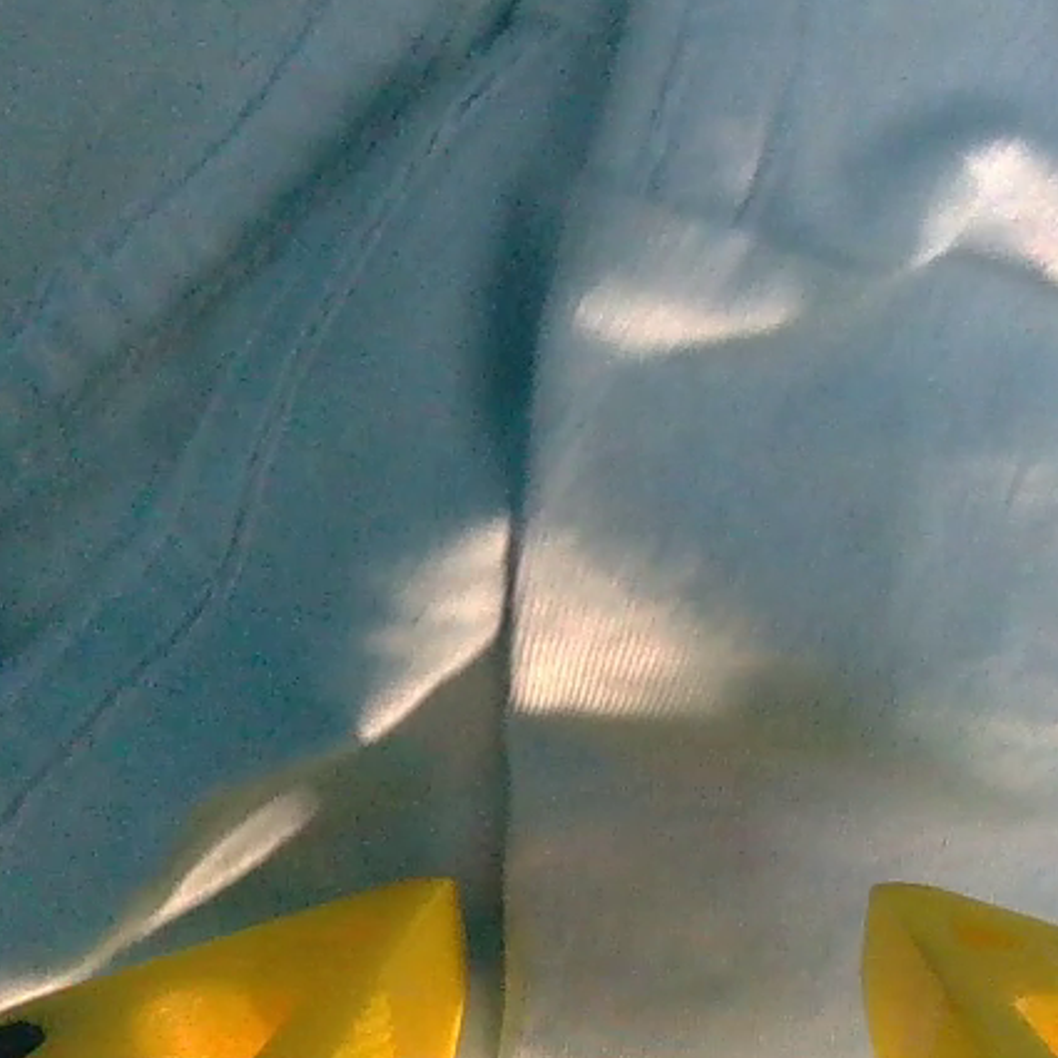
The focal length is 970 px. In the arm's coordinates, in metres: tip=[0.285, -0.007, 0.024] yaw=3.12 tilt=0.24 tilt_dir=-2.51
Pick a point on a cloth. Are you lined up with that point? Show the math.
Cloth: pixel (984, 441)
Going straight down, the gripper lands at: (643, 864)
Error right in the image ≈ 0.035 m
Error up in the image ≈ 0.044 m
Image right, in the arm's axes = (cos(yaw), sin(yaw)) = (cos(3.12), sin(3.12)) = (-1.000, 0.022)
Image up, in the arm's axes = (-sin(yaw), cos(yaw)) = (-0.022, -1.000)
Move = error right * image right + error up * image up = 0.035 * (-1.000, 0.022) + 0.044 * (-0.022, -1.000) = (-0.036, -0.043) m
Target = tip + move = (0.285, -0.007) + (-0.036, -0.043) = (0.249, -0.050) m
Distance to move = sqrt((-0.036)^2 + (-0.043)^2) = 0.056 m
Lined up (within 0.02 m)? 0.056 >= 0.02, so no
